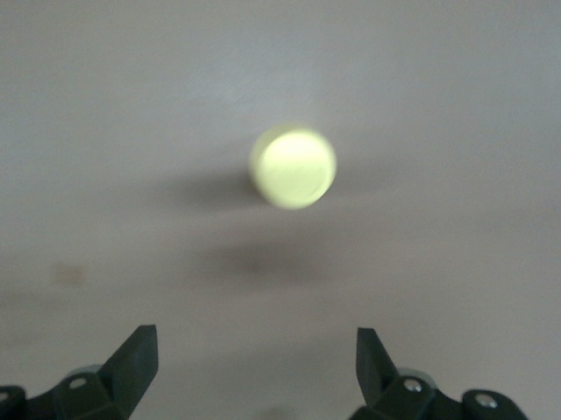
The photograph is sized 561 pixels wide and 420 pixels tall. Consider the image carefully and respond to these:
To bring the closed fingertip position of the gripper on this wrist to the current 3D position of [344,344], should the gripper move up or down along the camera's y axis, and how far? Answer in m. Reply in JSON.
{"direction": "down", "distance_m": 0.091}

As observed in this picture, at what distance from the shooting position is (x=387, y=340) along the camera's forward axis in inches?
15.16

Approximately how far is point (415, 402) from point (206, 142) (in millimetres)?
283

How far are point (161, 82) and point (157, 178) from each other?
0.09m

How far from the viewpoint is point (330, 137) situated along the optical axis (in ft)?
1.09

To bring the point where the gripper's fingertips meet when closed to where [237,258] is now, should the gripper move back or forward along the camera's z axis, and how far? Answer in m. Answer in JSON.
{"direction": "forward", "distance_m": 0.190}

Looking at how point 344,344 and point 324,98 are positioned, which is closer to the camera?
point 324,98

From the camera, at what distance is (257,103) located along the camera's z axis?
1.053ft

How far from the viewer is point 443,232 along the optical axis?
360 millimetres

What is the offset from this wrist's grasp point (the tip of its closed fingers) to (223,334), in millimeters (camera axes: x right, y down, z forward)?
(-54, 76, 208)

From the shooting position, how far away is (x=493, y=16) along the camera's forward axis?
0.32 m

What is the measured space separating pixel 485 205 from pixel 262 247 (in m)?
0.24

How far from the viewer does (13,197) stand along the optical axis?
327mm

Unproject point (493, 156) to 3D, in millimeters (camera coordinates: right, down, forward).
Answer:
(216, -57, 345)

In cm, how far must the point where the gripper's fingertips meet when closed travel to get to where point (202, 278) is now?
20.6

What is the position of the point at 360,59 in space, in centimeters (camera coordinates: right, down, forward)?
(7.3, -14.4, 31.8)

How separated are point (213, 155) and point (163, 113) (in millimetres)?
60

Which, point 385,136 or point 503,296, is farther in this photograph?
point 503,296

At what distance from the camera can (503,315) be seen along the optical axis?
0.39 m

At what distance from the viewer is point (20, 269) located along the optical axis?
34.2 centimetres

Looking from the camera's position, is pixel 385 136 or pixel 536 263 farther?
pixel 536 263

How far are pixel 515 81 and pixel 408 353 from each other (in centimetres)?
30.9

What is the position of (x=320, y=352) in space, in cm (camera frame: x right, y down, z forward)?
(4.3, 16.0, 38.3)

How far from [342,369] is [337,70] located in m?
0.33

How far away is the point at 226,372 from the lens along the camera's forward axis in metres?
0.38
